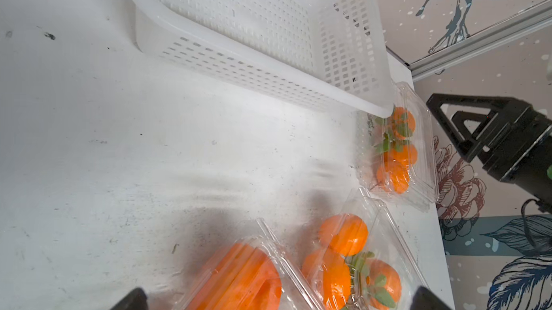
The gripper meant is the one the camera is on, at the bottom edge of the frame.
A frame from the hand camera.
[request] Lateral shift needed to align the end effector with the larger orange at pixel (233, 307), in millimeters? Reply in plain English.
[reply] The horizontal offset in the image from the tool tip to the larger orange at pixel (233, 307) is 33 mm left.
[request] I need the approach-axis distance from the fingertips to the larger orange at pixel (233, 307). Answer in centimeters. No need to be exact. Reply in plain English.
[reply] The axial distance from the jaws to the larger orange at pixel (233, 307) is 7 cm.
